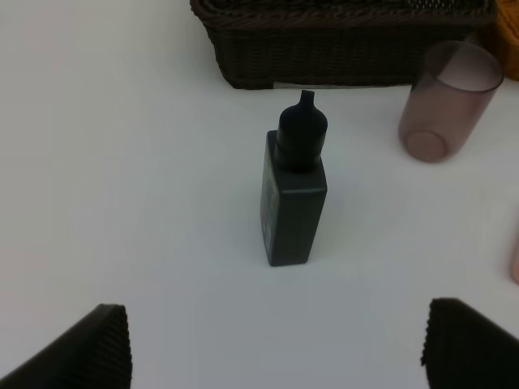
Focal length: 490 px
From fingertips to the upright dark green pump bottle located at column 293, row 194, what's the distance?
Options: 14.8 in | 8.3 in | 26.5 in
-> 8.3 in
